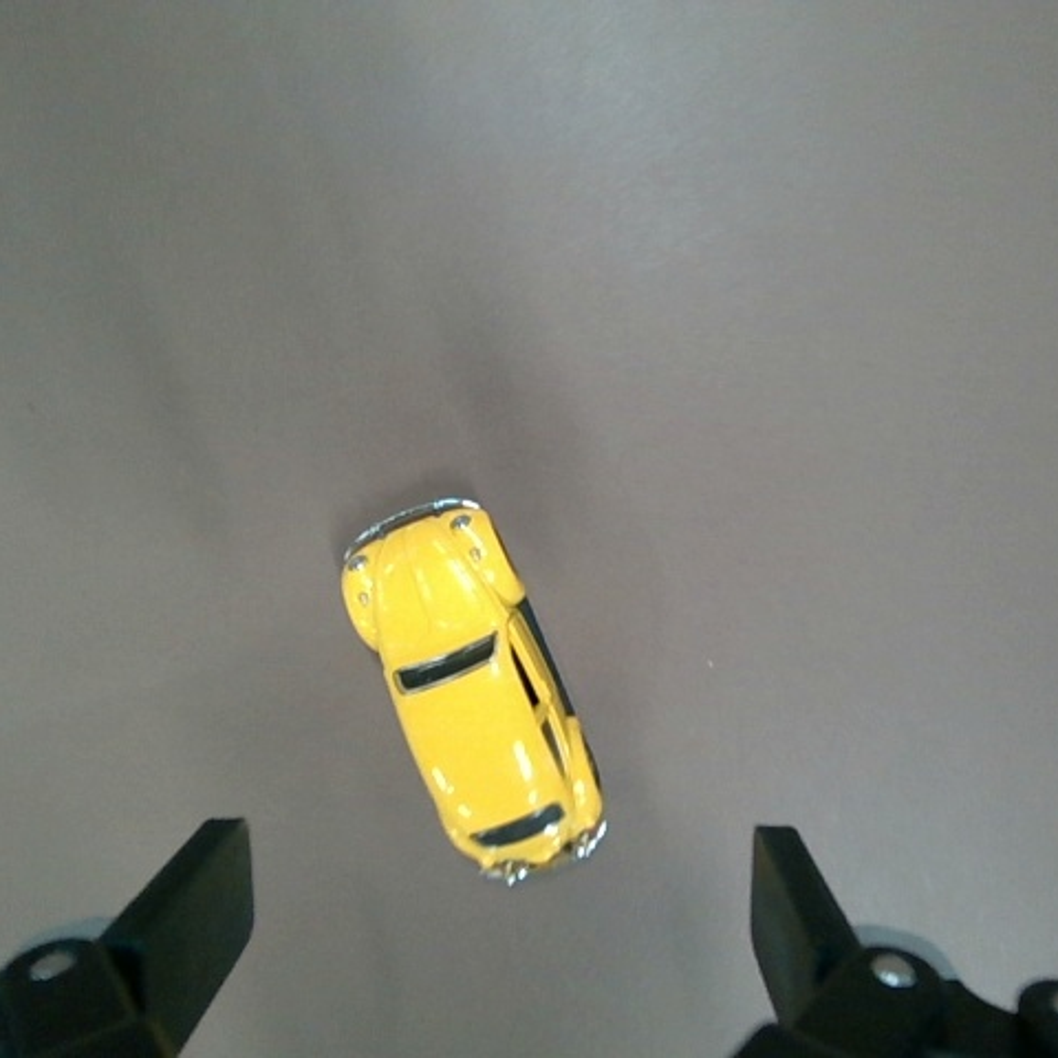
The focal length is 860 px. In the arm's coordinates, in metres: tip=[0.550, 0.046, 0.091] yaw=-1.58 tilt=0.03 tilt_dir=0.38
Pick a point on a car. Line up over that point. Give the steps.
Car: at (474, 688)
Spot straight below the gripper: (524, 742)
Gap right in the picture ≈ -0.012 m
Gap up in the picture ≈ 0.015 m
Picture right, in the arm's axes = (cos(yaw), sin(yaw)) = (cos(-1.58), sin(-1.58)) = (-0.009, -1.000)
Picture up, in the arm's axes = (-sin(yaw), cos(yaw)) = (1.000, -0.009)
Move = gap right * picture right + gap up * picture up = -0.012 * (-0.009, -1.000) + 0.015 * (1.000, -0.009) = (0.015, 0.012) m
Target = tip + move = (0.550, 0.046) + (0.015, 0.012) = (0.565, 0.058) m
Distance to move = sqrt(0.015^2 + 0.012^2) = 0.019 m
Lined up to begin with (within 0.02 m)? 0.019 < 0.02, so yes
